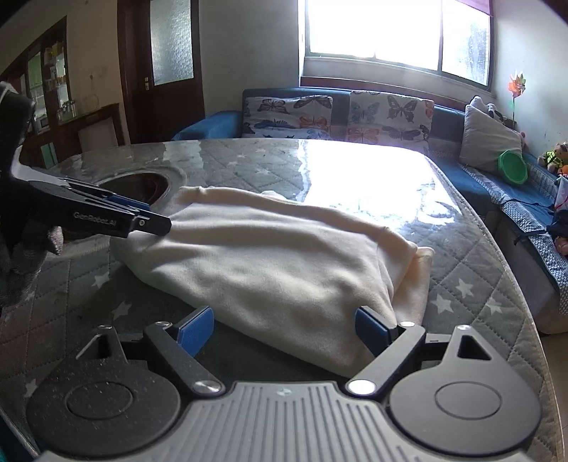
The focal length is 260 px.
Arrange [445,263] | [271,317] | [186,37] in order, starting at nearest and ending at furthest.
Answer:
[271,317] → [445,263] → [186,37]

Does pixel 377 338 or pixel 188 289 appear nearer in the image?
pixel 377 338

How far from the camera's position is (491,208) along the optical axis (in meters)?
1.157

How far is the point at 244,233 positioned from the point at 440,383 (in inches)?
8.20

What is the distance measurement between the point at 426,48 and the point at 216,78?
2.115 m

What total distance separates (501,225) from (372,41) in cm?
209.7

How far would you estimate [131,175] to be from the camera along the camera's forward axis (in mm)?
462

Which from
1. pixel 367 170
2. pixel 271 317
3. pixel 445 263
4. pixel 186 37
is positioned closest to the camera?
pixel 271 317

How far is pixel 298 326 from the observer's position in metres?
0.167

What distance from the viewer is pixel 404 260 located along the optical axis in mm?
214

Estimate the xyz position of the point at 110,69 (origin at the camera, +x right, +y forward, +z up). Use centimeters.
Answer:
(-169.0, 166.9, 171.4)

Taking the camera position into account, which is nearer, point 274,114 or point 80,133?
point 274,114

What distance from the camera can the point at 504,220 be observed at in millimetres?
1094

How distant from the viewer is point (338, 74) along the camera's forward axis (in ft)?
6.709

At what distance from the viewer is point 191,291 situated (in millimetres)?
192

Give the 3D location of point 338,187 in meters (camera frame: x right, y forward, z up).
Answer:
(0.078, 0.375, 0.086)

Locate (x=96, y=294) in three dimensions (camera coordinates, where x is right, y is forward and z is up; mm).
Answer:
(-187, 210, -47)

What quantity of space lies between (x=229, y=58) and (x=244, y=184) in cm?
187.7

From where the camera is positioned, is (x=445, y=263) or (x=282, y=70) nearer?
(x=445, y=263)

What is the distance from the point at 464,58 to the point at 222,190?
10.234ft

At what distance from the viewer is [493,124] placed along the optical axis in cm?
133.8

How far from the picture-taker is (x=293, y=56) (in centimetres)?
159.1

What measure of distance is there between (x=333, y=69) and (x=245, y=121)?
45.20 inches
